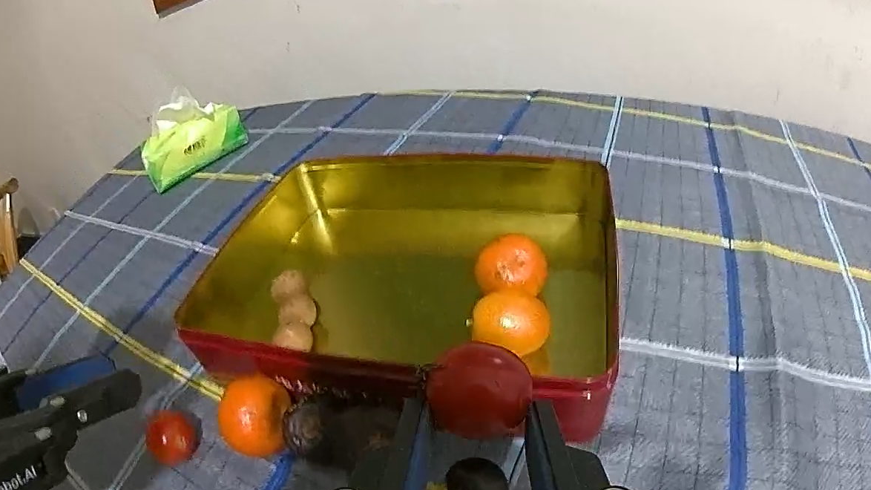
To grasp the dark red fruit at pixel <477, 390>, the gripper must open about 3 cm.
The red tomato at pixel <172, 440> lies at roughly 20 cm from the camera.
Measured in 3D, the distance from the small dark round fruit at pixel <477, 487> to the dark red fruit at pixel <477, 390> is 8 cm.
